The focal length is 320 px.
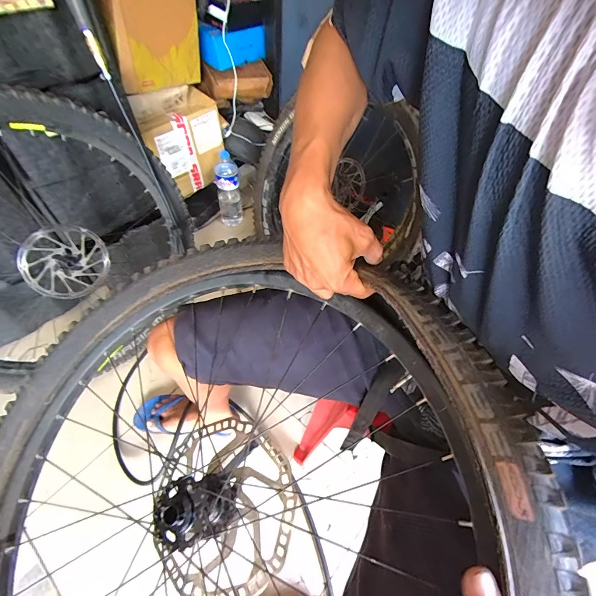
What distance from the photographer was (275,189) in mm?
1191

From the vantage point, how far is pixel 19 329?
3.212 feet

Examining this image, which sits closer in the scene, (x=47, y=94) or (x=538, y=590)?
(x=538, y=590)

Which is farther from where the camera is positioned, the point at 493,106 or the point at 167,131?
the point at 167,131

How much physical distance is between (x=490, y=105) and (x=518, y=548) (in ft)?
0.99

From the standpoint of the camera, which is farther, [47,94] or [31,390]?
[47,94]

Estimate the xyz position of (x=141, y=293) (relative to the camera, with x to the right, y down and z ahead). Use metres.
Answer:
(-0.232, -0.006, 0.478)

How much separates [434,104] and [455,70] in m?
0.02

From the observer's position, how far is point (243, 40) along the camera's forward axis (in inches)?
43.65

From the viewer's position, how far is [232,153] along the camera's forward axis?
1.27m

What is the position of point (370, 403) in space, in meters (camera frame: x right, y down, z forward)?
(0.101, 0.148, 0.451)

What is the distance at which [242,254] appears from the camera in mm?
443

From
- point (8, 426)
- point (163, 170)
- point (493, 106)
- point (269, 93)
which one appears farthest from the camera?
point (269, 93)

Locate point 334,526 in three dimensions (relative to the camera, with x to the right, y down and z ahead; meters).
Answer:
(0.085, 0.541, 0.762)

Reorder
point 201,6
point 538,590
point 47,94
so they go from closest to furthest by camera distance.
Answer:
point 538,590 → point 47,94 → point 201,6

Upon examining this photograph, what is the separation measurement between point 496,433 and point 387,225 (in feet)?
3.34

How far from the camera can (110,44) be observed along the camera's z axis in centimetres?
103.3

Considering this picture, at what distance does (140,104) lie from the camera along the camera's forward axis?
935 mm

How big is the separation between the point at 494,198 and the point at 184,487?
15.52 inches

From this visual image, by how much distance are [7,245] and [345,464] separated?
3.337ft

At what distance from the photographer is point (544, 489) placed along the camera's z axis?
9.83 inches

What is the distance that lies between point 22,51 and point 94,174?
28.7cm

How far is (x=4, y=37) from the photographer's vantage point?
2.081ft
